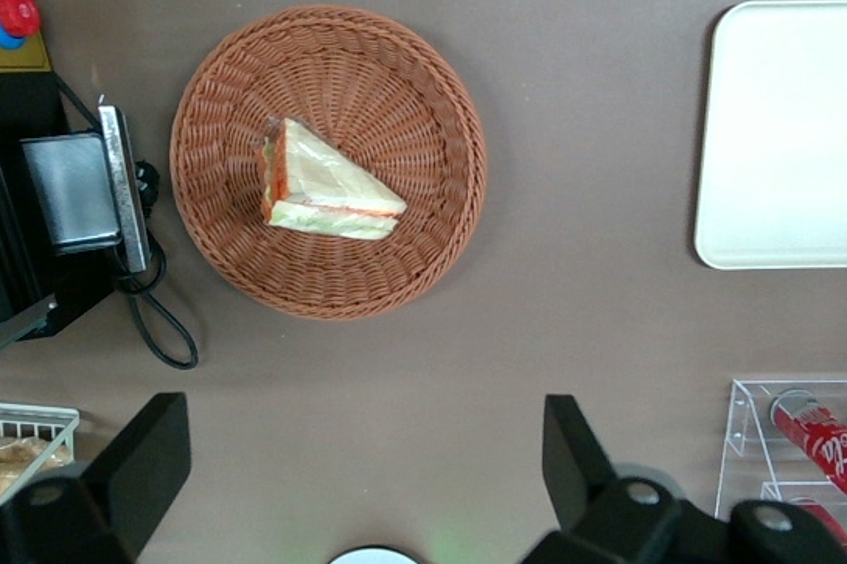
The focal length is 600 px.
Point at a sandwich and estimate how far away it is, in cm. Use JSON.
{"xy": [316, 193], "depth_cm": 49.8}
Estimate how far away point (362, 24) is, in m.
0.52
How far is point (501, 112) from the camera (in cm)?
59.4
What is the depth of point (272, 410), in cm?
67.7
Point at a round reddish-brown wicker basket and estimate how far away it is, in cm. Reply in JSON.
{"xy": [347, 72], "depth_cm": 57.1}
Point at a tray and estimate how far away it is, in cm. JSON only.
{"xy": [804, 185], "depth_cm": 60.7}
